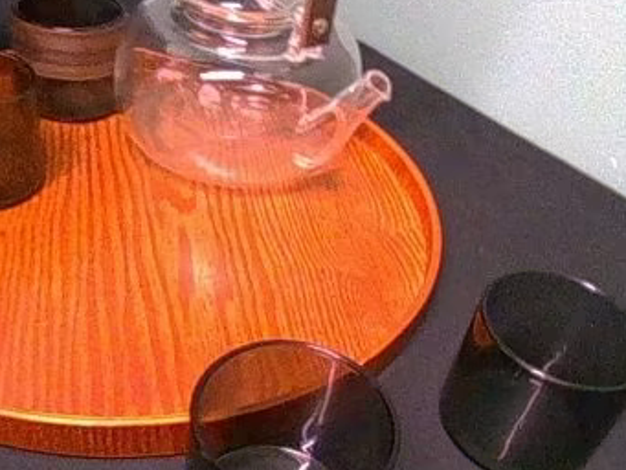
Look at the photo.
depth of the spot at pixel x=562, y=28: 499 mm
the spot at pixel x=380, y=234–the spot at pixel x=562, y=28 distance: 211 mm
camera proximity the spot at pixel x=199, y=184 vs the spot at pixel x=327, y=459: The spot at pixel x=327, y=459
